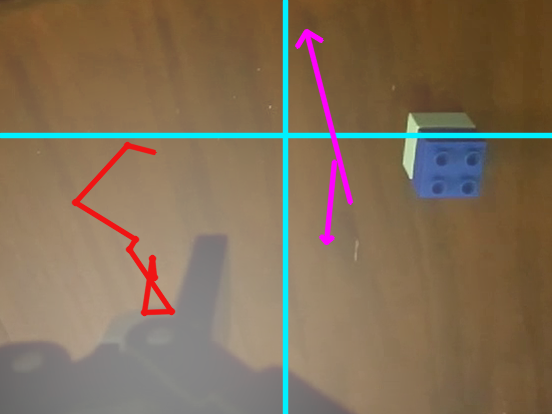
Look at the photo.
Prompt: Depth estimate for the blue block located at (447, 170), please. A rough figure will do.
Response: 15 inches

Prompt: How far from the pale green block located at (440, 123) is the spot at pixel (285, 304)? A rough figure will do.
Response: 6 inches

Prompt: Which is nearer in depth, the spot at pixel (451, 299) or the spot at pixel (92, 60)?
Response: the spot at pixel (92, 60)

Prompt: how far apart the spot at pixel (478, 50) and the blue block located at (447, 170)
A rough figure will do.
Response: 3 inches

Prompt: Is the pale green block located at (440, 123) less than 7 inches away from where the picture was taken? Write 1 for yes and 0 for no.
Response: 0

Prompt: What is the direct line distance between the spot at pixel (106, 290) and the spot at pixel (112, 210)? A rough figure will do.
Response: 2 inches

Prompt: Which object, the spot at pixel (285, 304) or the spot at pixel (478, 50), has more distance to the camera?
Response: the spot at pixel (285, 304)

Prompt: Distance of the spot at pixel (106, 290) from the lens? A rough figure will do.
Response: 18 inches

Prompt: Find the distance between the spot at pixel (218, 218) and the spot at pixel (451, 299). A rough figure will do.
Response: 6 inches

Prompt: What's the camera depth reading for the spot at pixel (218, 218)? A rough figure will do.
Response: 17 inches

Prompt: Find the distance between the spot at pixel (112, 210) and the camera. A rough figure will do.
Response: 17 inches

